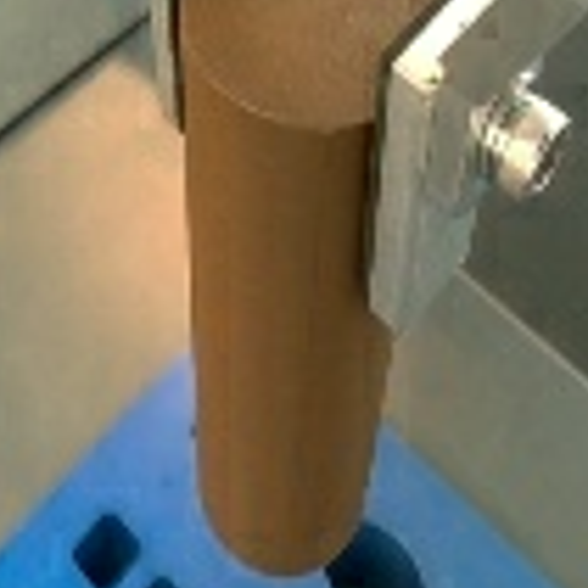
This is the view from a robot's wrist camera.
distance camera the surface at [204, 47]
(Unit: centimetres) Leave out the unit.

12.2

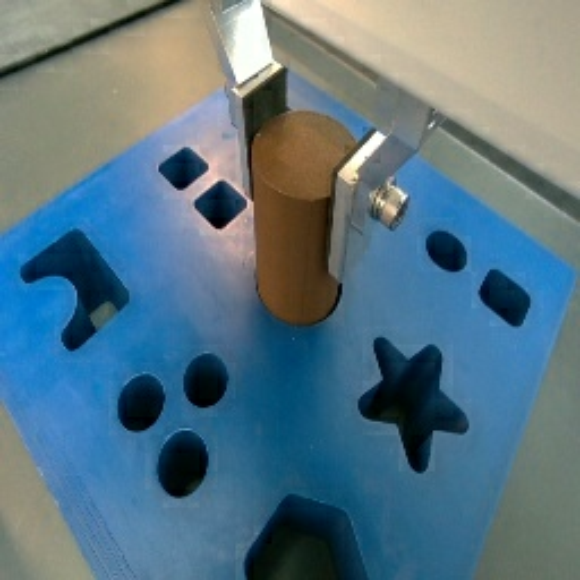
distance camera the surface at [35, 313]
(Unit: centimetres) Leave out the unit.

15.7

